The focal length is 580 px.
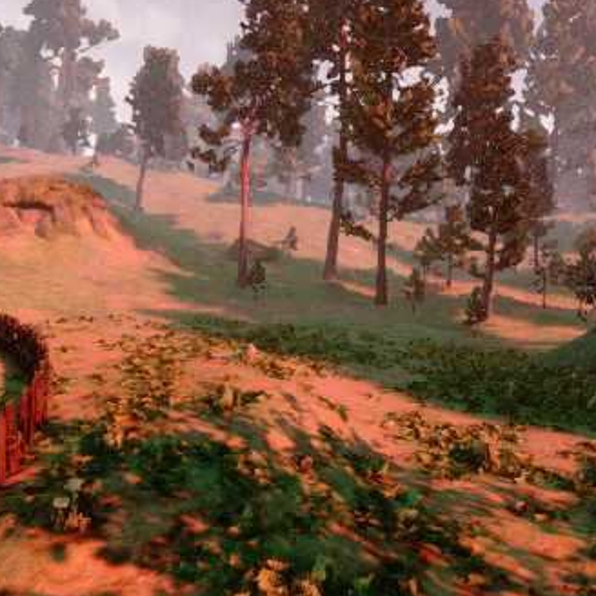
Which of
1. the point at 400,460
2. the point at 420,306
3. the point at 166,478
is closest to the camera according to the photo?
the point at 166,478

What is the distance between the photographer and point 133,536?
28.9ft

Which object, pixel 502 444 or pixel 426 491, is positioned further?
pixel 502 444

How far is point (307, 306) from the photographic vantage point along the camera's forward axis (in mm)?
48855

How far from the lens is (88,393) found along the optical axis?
15.0 m

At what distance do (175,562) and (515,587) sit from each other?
16.0 ft

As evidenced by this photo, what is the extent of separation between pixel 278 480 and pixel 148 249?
52.6 metres

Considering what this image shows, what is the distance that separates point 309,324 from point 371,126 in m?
17.8

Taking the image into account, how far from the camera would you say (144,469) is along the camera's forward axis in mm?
10292

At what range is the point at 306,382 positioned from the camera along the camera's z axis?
18097 mm

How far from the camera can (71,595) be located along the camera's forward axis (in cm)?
760

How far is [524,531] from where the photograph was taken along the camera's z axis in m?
10.5

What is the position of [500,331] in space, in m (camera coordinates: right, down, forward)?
(14.98, 2.34, 42.42)

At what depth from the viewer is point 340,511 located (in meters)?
10.6

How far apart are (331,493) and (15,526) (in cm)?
521

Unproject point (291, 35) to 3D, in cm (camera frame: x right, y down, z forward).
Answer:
(-51, -2412, 5142)

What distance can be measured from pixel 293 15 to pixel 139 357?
42.8m

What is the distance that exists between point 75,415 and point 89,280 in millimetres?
35890

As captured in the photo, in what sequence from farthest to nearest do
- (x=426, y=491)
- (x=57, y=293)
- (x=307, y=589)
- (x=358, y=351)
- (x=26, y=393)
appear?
1. (x=57, y=293)
2. (x=358, y=351)
3. (x=426, y=491)
4. (x=26, y=393)
5. (x=307, y=589)

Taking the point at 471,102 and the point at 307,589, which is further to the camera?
the point at 471,102

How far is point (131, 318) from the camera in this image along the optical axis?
121ft

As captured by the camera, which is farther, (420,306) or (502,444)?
(420,306)

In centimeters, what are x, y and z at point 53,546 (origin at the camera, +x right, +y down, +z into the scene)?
(-331, 335, 844)
